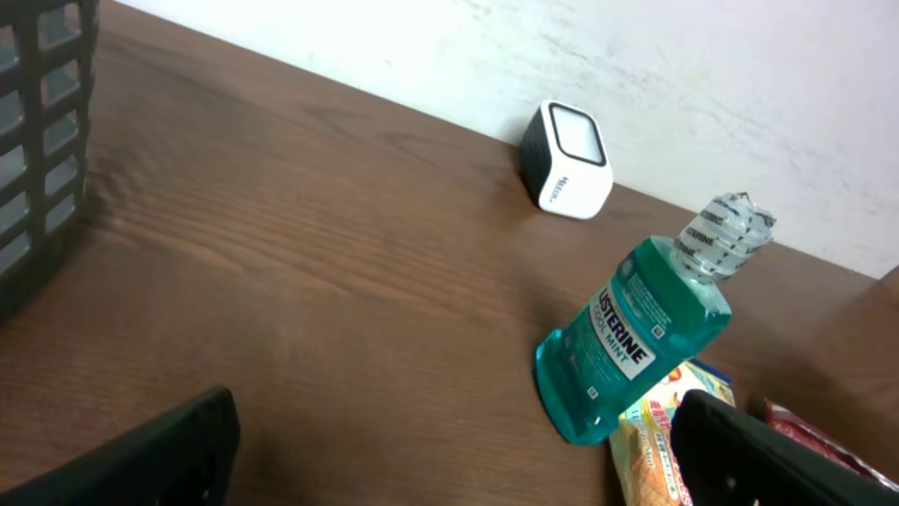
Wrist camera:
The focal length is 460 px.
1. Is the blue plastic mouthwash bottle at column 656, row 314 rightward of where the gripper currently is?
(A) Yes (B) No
(A) Yes
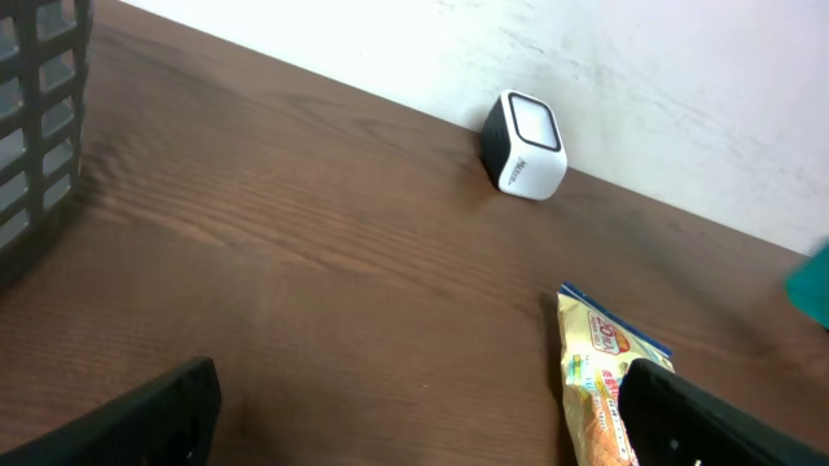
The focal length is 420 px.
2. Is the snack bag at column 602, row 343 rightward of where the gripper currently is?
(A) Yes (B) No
(A) Yes
